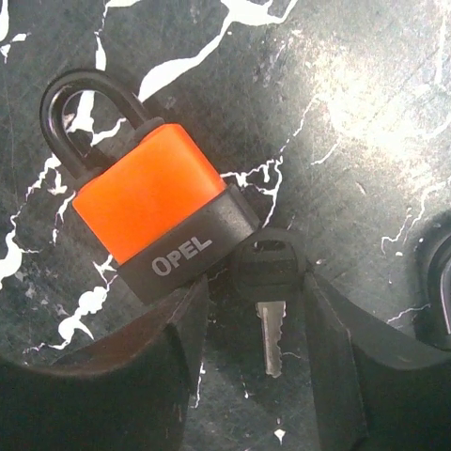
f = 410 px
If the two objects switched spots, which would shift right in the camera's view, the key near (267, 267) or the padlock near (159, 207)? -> the padlock
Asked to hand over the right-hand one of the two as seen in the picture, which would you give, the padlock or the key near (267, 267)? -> the key
